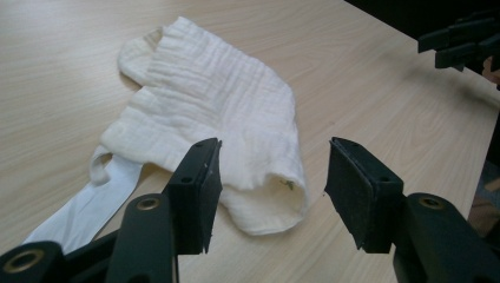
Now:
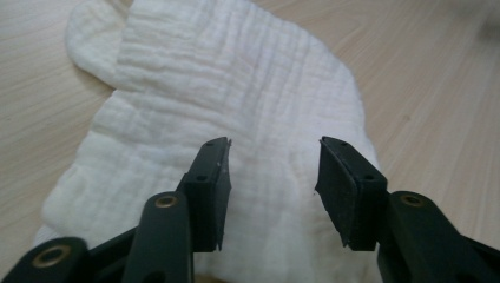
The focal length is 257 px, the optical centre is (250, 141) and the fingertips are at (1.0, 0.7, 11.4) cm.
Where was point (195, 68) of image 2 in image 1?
[190, 76]
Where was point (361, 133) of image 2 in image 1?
[289, 123]
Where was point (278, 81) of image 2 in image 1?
[241, 89]
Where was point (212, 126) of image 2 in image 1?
[197, 107]
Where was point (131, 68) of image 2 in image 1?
[155, 74]
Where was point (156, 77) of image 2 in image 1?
[168, 79]
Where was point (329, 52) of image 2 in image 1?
[277, 76]
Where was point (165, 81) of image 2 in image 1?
[173, 81]
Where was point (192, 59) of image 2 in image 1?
[190, 71]
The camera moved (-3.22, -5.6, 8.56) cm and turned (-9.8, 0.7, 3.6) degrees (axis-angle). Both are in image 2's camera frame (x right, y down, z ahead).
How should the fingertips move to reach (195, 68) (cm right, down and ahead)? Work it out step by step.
Match in image 1: (190, 76)
Lens distortion: small
With the camera's turn undone = (190, 76) rotated by (9.8, -0.7, -3.6) degrees = (177, 31)
Disparity in y = 31 - 68 = -37 px
Pixels from centre = 31 - 141 = -110 px
Depth = (focal length * move down - pixels from centre * move ahead) / disparity = (257 * (-5.6) - (-110) * 8.56) / (-37) = (-1439.2 - (-941.6)) / (-37) = -497.6 / (-37) = 13.4 cm
Right of the camera = (x - centre x) * depth / focal length = (195 - 250) * 13.4 / 257 = -2.9 cm
Down from the camera = (y - centre y) * depth / focal length = (68 - 141) * 13.4 / 257 = -3.8 cm
Offset = (right, down, depth) - fingertips = (-2.9, -3.8, 13.4) - (1.0, 0.7, 11.4) = (-3.9, -4.5, 2.0) cm
Would closing now pinch that exact spot? no
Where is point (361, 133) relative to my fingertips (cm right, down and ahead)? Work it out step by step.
Match in image 1: (289, 123)
Lens distortion: small
With the camera's turn undone = (289, 123) rotated by (9.8, -0.7, -3.6) degrees = (284, 76)
Disparity in x = 284 - 361 = -77 px
Pixels from centre = 284 - 250 = 34 px
Depth = (focal length * move right - pixels from centre * move ahead) / disparity = (257 * (-3.22) - 34 * 8.56) / (-77) = (-827.54 - 291.04) / (-77) = -1118.58 / (-77) = 14.5 cm
Right of the camera = (x - centre x) * depth / focal length = (361 - 250) * 14.5 / 257 = 6.3 cm
Down from the camera = (y - centre y) * depth / focal length = (133 - 141) * 14.5 / 257 = -0.5 cm
Offset = (right, down, depth) - fingertips = (6.3, -0.5, 14.5) - (1.0, 0.7, 11.4) = (5.3, -1.2, 3.1) cm
Would closing now pinch that exact spot? no
